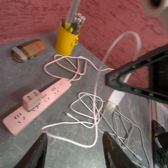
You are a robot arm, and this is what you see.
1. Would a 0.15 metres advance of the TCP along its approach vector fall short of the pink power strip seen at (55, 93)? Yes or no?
yes
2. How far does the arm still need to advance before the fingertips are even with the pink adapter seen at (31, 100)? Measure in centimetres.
12 centimetres
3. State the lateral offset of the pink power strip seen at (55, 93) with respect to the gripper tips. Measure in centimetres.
left 7 centimetres
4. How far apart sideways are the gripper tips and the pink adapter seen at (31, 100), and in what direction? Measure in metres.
left 0.10 metres
